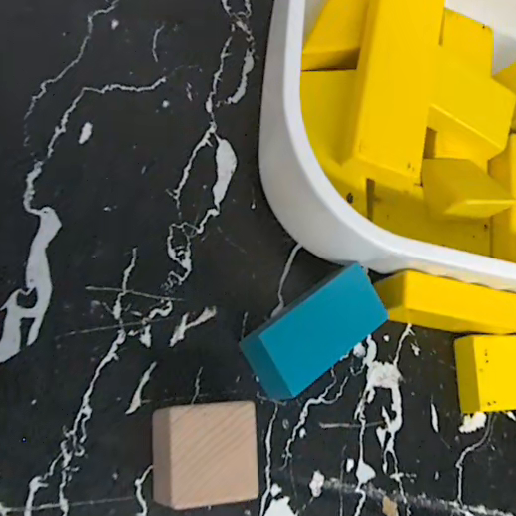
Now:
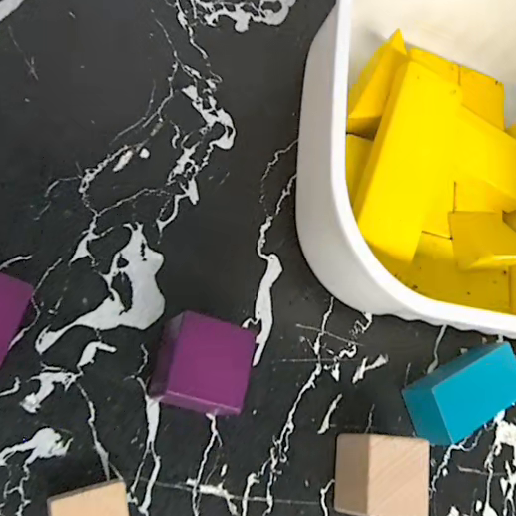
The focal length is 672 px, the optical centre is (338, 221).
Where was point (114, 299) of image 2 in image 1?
out of view
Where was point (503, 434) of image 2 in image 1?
[376, 377]
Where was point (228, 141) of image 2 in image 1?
out of view
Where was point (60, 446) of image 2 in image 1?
out of view
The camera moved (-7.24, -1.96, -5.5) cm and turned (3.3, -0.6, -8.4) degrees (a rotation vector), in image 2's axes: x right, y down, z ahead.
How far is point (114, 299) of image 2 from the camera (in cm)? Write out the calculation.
Match in image 1: out of view, so can't triangulate
Estimated depth ≈ 26.2 cm
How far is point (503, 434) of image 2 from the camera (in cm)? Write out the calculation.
Match in image 1: (376, 377)
Lens distortion: small, but non-square pixels can throw off triangulation
Estimated depth ≈ 32.9 cm
